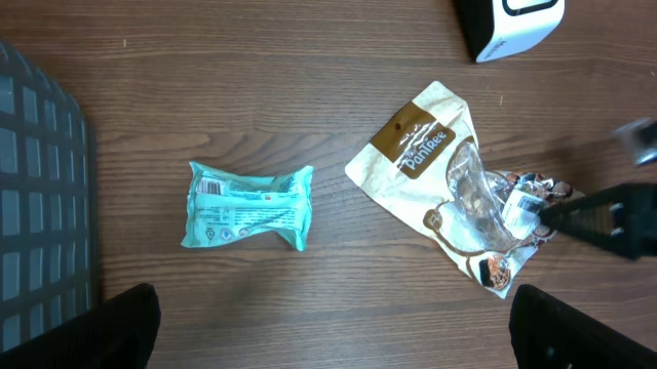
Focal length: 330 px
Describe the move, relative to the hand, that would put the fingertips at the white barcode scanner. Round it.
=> To bring the fingertips to the white barcode scanner, the gripper must move 19 centimetres right, 7 centimetres up and 32 centimetres forward.
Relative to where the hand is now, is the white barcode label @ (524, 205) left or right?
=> To line up with the white barcode label @ (524, 205), the gripper must shift right.
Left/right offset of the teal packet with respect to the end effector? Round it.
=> The TCP must translate sideways to align with the teal packet, by 9 centimetres left.
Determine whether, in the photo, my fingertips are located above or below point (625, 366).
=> In the photo, the fingertips are above point (625, 366).
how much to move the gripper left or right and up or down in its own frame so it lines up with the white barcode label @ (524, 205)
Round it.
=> Aligning the claw with the white barcode label @ (524, 205) in the tool frame takes 23 centimetres right and 13 centimetres down.
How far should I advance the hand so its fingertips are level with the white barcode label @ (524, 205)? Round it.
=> The remaining forward travel before the fingers are even with the white barcode label @ (524, 205) is 28 centimetres.
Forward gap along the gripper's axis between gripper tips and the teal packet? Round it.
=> The teal packet lies ahead of the gripper tips, along the gripper axis, by 21 centimetres.
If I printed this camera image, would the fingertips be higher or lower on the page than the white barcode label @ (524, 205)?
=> In the camera image, the fingertips appear lower than the white barcode label @ (524, 205).
